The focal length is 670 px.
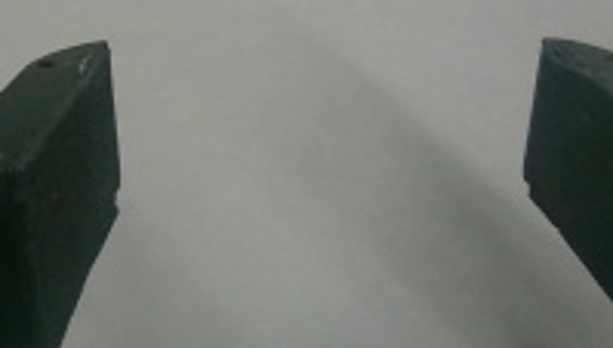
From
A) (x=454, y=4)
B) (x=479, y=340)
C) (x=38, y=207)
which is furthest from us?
(x=454, y=4)

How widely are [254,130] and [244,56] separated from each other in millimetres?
20

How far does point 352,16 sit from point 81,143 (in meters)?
0.087

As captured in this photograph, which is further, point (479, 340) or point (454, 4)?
point (454, 4)

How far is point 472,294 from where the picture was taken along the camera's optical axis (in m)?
0.130

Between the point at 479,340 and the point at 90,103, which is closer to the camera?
the point at 90,103

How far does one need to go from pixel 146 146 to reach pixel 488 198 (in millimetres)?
77

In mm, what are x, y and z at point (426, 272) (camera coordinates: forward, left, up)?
(133, -23, -19)

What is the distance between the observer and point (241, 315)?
0.456 feet

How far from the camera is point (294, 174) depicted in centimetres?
14.6

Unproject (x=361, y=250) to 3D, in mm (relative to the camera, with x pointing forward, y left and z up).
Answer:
(138, -11, -15)

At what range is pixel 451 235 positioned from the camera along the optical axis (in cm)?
13.5

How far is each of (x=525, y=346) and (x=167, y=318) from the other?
7.0cm

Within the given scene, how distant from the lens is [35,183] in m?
0.072

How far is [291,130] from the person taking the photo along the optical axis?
150 millimetres

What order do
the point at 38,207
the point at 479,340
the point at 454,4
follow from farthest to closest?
the point at 454,4, the point at 479,340, the point at 38,207

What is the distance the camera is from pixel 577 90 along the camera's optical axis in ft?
0.295

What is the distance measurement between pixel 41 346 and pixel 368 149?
0.275ft

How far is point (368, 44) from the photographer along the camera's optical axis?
15.2 centimetres

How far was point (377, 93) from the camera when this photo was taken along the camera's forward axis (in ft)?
0.485

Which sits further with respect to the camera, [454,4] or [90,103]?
[454,4]

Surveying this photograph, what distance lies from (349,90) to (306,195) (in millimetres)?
26

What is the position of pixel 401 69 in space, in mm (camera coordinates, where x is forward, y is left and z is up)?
(149, -21, 24)
